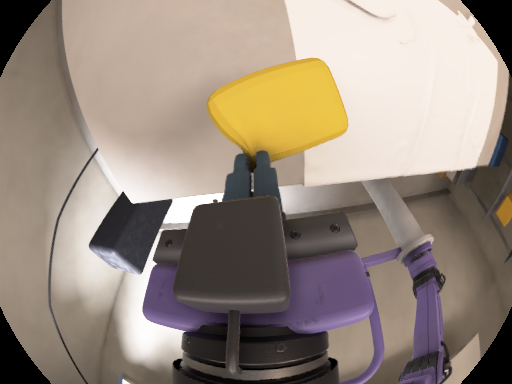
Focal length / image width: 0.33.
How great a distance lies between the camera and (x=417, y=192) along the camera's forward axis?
4.772 ft

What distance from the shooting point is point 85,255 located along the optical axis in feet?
3.196

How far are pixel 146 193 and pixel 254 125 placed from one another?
19.84 inches

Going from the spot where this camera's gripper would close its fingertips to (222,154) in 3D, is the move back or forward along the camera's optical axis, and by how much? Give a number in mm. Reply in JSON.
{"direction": "forward", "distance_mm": 233}

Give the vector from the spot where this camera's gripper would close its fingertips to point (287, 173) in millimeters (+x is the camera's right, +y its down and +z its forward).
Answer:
(82, -21, 264)

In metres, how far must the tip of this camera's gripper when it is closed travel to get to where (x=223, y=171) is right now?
0.278

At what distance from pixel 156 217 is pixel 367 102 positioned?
1.554 meters

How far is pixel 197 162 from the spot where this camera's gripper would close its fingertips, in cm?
29.1

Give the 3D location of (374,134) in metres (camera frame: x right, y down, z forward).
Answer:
(0.294, -0.143, 0.331)

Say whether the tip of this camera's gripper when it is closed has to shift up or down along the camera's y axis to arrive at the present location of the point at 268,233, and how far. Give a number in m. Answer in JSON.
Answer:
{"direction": "down", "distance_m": 0.037}

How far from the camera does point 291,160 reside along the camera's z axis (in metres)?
0.395

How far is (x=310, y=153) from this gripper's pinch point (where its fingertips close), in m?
0.268

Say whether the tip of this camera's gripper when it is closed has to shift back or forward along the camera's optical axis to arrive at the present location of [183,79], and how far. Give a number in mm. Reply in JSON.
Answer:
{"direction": "forward", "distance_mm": 113}

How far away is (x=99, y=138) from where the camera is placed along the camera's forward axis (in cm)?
33.7

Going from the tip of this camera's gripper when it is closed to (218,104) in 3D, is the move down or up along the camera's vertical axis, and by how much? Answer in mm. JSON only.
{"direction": "up", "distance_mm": 44}

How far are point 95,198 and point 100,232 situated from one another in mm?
648

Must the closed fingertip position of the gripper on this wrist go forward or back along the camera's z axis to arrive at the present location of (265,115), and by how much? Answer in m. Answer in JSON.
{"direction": "back", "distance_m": 0.025}

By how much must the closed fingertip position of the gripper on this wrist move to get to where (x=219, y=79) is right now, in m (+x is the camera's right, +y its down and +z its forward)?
(-0.069, -0.194, 0.119)

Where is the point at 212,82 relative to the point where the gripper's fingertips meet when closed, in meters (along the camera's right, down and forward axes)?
(-0.084, -0.191, 0.122)

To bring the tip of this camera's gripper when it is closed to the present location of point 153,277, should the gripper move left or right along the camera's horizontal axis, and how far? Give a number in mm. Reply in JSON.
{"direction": "left", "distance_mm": 44}
